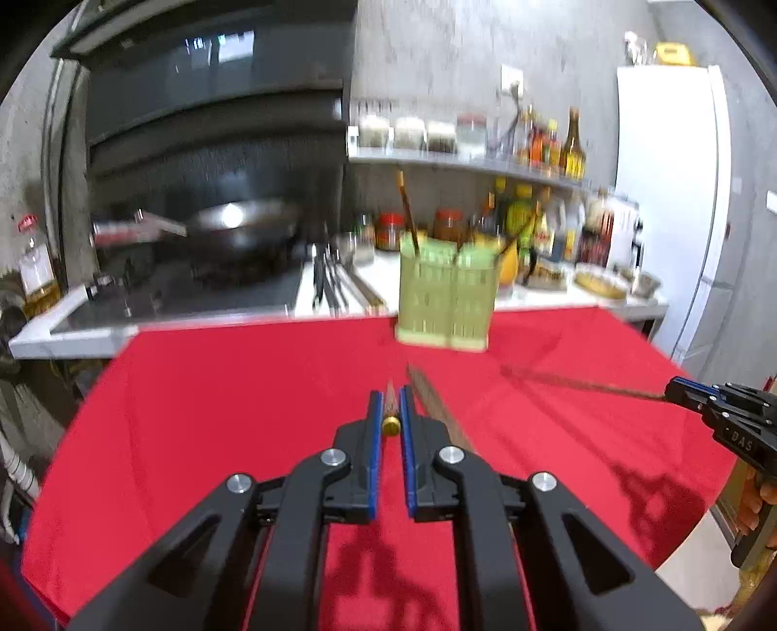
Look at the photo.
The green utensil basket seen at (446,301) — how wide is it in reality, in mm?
131 mm

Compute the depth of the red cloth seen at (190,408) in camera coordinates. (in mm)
285 mm

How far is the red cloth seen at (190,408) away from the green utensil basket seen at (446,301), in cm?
35.6 cm

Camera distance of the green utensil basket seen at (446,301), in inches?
15.7 in

